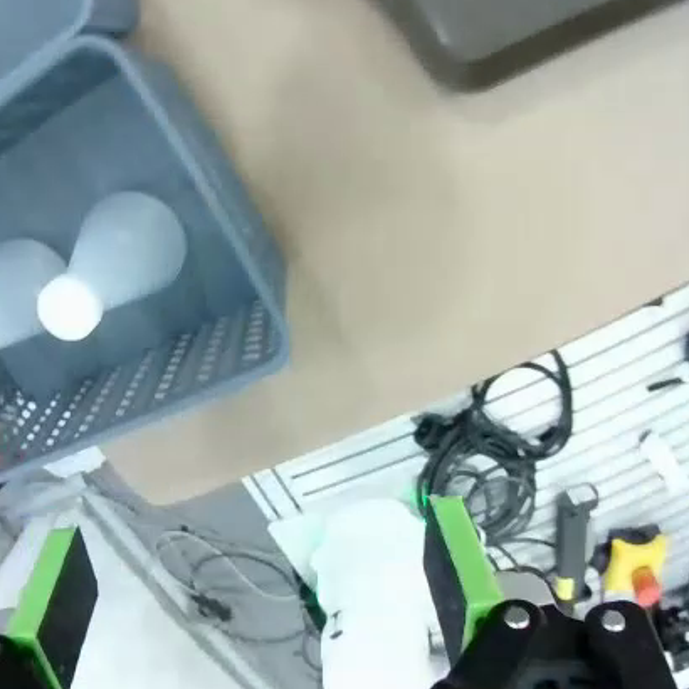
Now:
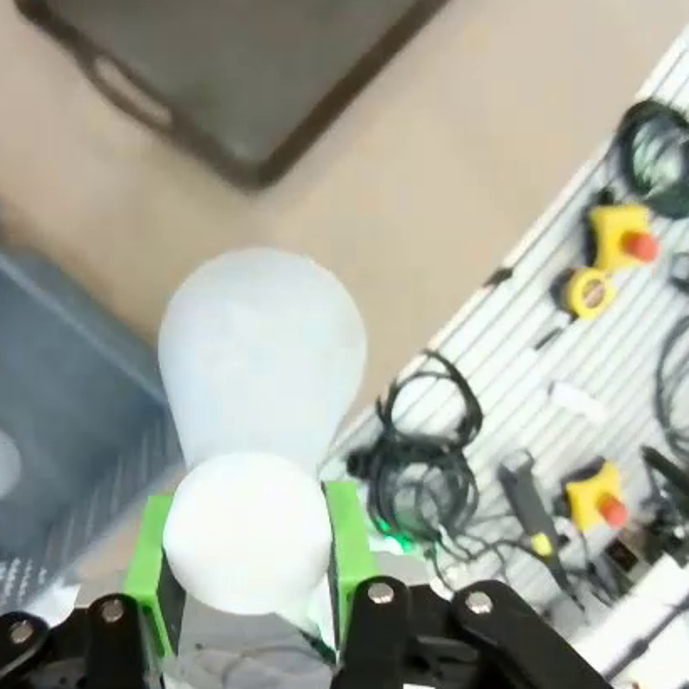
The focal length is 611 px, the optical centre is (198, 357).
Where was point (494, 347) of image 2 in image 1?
[613, 368]
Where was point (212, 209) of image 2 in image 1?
[394, 94]
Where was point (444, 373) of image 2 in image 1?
[554, 374]
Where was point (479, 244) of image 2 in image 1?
[660, 260]
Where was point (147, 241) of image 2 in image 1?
[305, 101]
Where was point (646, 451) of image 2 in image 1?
out of view
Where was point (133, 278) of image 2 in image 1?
[274, 138]
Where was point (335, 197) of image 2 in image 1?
[535, 138]
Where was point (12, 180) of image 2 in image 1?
out of view
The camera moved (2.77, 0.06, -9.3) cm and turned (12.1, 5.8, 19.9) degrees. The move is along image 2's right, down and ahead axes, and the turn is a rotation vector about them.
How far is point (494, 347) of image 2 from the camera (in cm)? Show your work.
Same point in image 1: (613, 368)
Lens distortion: too large to triangulate
Estimated depth ~ 70.8 cm
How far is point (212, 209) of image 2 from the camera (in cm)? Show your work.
Same point in image 1: (394, 94)
Lens distortion: too large to triangulate
Estimated depth ~ 52.2 cm
